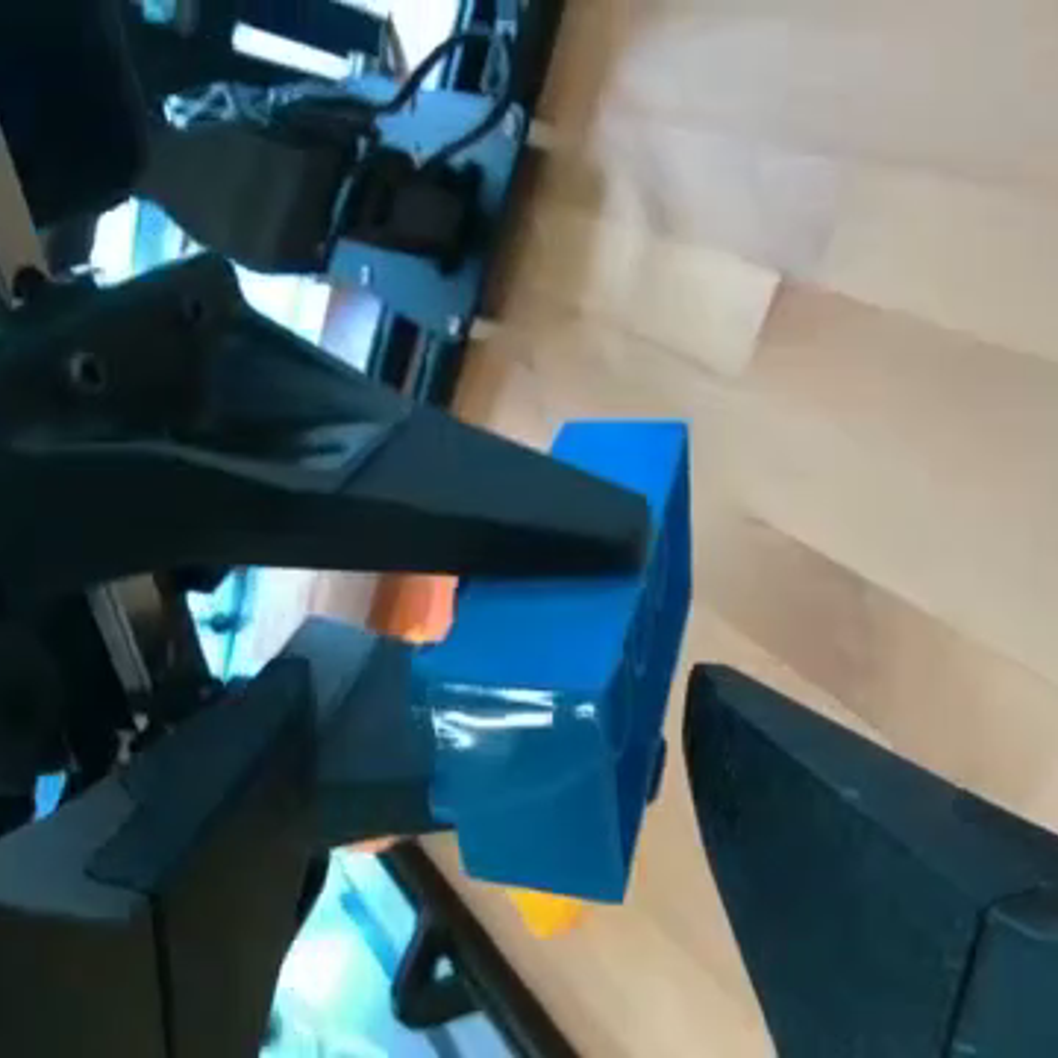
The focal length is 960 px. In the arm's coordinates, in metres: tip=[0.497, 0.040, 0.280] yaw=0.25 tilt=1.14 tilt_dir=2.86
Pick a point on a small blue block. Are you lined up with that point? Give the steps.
Small blue block: at (545, 680)
Where the gripper would land, going straight down: (507, 705)
Gap right in the picture ≈ 0.008 m
Gap up in the picture ≈ 0.003 m
Picture right, in the arm's axes = (cos(yaw), sin(yaw)) = (cos(0.25), sin(0.25)) = (0.969, 0.247)
Picture up, in the arm's axes = (-sin(yaw), cos(yaw)) = (-0.247, 0.969)
Move = gap right * picture right + gap up * picture up = 0.008 * (0.969, 0.247) + 0.003 * (-0.247, 0.969) = (0.007, 0.005) m
New position = tip + move = (0.497, 0.040) + (0.007, 0.005) = (0.504, 0.045) m
Length of the move = sqrt(0.007^2 + 0.005^2) = 0.009 m
Lined up (within 0.02 m)? 0.009 < 0.02, so yes
